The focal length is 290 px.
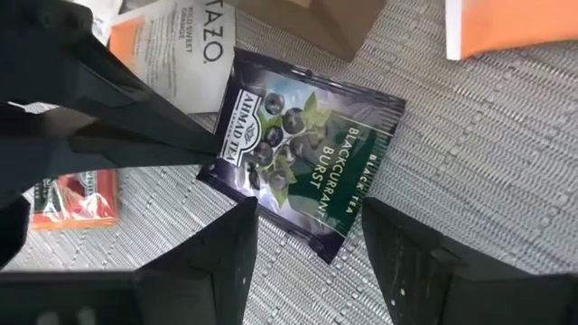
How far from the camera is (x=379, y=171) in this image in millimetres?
111

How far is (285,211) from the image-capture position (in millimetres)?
120

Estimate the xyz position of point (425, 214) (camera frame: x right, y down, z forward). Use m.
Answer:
(0.049, 0.018, 0.104)

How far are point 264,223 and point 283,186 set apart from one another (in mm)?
22

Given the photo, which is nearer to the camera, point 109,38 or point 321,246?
point 321,246

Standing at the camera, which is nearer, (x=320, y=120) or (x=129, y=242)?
(x=320, y=120)

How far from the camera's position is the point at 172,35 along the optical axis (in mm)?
154

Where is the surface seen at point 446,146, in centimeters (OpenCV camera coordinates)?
(5.5, -0.6, 10.1)

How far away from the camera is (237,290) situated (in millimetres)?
70

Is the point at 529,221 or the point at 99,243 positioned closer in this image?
the point at 529,221

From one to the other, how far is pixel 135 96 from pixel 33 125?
38 mm

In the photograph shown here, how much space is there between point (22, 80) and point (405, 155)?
128 millimetres

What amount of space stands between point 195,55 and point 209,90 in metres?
0.021

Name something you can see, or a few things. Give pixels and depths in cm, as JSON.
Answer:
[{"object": "white-and-orange packet", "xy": [180, 36], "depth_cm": 15.1}]

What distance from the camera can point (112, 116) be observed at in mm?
109

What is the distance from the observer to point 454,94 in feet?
0.330

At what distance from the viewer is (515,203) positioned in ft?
0.306

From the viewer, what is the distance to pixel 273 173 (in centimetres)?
12.3
